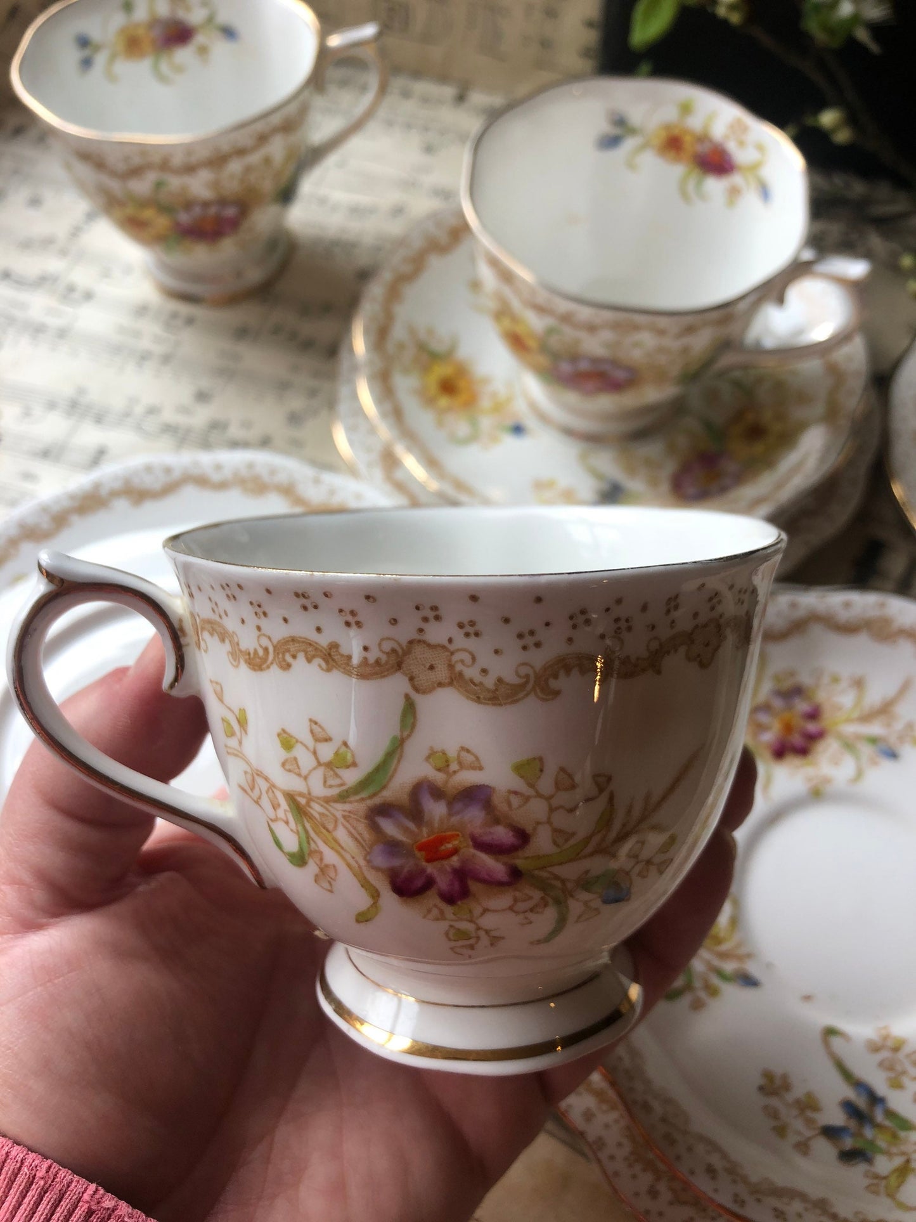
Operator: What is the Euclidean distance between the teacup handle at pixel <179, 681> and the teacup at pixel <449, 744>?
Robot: About 4.8 centimetres.
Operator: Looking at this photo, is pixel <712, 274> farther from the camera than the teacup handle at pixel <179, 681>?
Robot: Yes.
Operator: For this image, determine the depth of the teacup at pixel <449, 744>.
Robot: About 17.4 centimetres.
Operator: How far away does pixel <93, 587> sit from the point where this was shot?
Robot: About 19.5 centimetres.
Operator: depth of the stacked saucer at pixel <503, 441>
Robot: About 31.8 centimetres.
